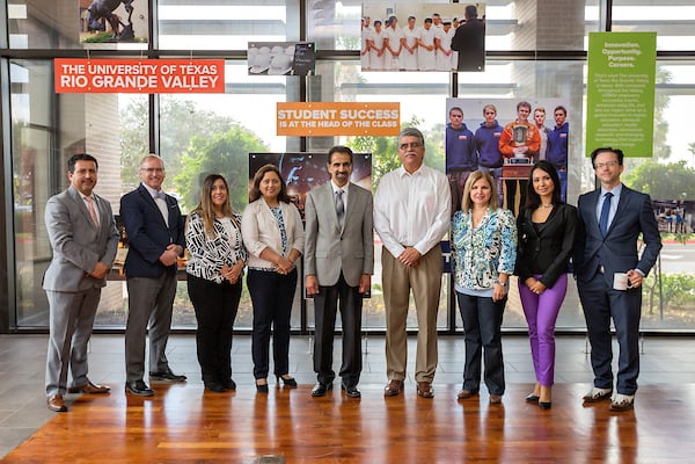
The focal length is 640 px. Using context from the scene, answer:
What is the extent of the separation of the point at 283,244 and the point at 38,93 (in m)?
3.83

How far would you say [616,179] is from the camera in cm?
442

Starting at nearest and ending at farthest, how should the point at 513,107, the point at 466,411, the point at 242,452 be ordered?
the point at 242,452
the point at 466,411
the point at 513,107

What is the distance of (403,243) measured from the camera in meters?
4.63

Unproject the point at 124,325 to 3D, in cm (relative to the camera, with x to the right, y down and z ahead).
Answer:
(-238, 100, 689)

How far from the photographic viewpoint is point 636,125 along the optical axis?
6.25m

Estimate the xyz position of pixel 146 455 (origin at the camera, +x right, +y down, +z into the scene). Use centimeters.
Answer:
(-111, 123, 357)

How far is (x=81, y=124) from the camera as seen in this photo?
22.3ft

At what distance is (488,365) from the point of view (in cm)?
448

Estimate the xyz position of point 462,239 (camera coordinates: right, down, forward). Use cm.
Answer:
(80, 5, 448)

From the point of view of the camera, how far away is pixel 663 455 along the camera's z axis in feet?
11.8

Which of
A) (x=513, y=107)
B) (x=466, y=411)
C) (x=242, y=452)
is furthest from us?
(x=513, y=107)

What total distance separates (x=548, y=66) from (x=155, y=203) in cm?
432

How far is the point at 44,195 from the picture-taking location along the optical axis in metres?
6.82

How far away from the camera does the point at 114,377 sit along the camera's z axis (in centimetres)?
516

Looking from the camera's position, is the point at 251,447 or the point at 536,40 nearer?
the point at 251,447

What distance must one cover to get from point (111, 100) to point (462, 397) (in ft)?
15.6

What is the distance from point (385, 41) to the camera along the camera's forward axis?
6.35 meters

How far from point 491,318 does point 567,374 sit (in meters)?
1.31

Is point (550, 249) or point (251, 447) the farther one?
point (550, 249)

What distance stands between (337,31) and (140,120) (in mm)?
2271

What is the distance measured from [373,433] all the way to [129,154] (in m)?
4.34

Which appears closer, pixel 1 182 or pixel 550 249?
pixel 550 249
